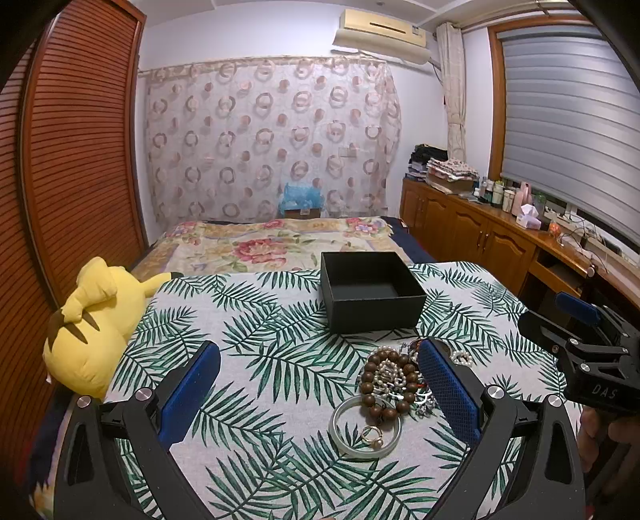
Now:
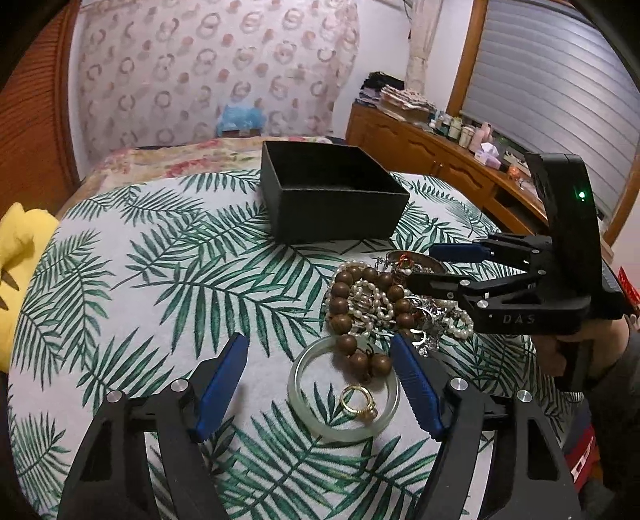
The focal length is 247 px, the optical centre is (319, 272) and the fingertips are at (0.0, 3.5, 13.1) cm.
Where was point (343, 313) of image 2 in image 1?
[369, 381]
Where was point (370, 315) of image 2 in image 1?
[389, 383]
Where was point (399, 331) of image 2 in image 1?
[407, 394]
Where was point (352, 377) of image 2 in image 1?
[371, 421]
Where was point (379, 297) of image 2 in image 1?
[396, 372]
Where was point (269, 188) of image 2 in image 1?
[326, 292]
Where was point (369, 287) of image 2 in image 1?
[391, 364]
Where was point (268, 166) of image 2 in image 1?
[325, 274]
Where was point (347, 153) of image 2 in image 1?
[386, 258]
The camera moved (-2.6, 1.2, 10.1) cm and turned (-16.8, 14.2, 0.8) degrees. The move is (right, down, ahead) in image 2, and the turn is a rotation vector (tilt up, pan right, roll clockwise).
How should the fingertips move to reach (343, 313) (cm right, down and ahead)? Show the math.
Match in image 1: (369, 381)
Lens distortion: too large to triangulate
Estimated depth ≈ 16.6 cm
Right of the camera = (x - centre x) * depth / focal length = (343 - 319) * 16.6 / 247 = 1.6 cm
Down from the camera = (y - centre y) * depth / focal length = (313 - 272) * 16.6 / 247 = 2.8 cm
From the fingertips = (right, down, depth) - fingertips = (1.6, 2.8, 16.6) - (0.0, 3.5, 13.1) = (1.6, -0.7, 3.5) cm
Between the fingers? no
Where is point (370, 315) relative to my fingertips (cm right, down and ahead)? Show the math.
Match in image 1: (389, 383)
Lens distortion: too large to triangulate
Estimated depth ≈ 17.9 cm
Right of the camera = (x - centre x) * depth / focal length = (370 - 319) * 17.9 / 247 = 3.7 cm
Down from the camera = (y - centre y) * depth / focal length = (315 - 272) * 17.9 / 247 = 3.1 cm
From the fingertips = (right, down, depth) - fingertips = (3.7, 3.1, 17.9) - (0.0, 3.5, 13.1) = (3.7, -0.4, 4.8) cm
Between the fingers? no
